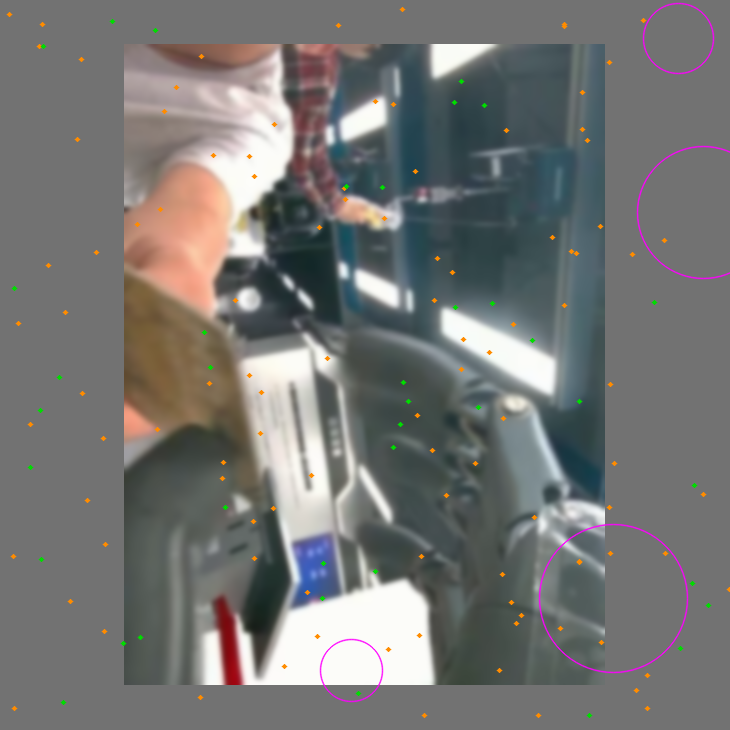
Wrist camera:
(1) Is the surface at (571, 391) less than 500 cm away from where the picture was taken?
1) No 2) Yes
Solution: 2) Yes
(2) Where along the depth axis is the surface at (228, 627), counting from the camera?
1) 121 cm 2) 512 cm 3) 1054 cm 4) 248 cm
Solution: 1) 121 cm
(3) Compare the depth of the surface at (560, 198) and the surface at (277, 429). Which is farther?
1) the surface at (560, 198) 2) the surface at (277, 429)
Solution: 2) the surface at (277, 429)
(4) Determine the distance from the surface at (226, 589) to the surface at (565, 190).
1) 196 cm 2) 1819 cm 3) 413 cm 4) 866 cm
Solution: 1) 196 cm
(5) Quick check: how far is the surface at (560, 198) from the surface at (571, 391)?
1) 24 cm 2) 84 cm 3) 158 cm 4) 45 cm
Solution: 2) 84 cm
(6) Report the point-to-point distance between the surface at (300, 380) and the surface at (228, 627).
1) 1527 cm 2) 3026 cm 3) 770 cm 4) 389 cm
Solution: 4) 389 cm
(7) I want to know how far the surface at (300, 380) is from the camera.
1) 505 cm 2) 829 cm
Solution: 1) 505 cm
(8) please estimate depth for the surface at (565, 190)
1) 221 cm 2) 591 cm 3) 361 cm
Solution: 1) 221 cm
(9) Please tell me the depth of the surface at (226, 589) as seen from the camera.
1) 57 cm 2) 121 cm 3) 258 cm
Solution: 2) 121 cm
